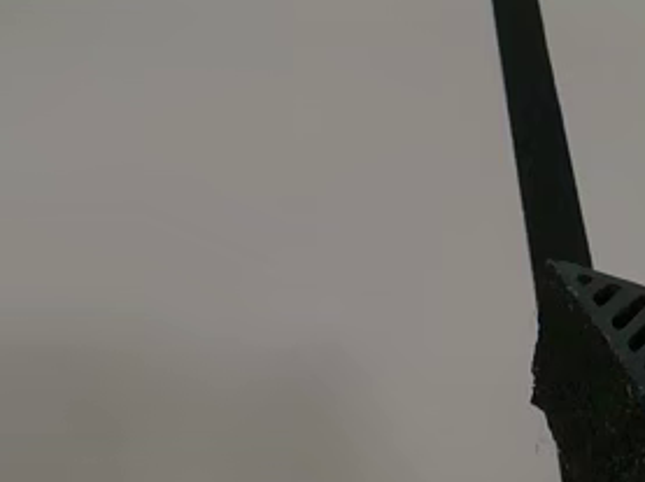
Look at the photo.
I'm wondering how far the surface at <618, 166> is from the surface at <96, 466>. Give it in mm. Digits only.
Answer: 260
I'm wondering how far the surface at <320, 12> is from the surface at <548, 252>. Give it in mm. Digits only.
Answer: 190
I'm wondering how far the surface at <410, 29> is from the surface at <436, 159>. Give it in mm. Digits only.
Answer: 98
does the camera sit more than 220mm from the surface at <320, 12>
Answer: Yes.
Distance of the surface at <410, 29> from camera < 1000mm?
Answer: Yes.
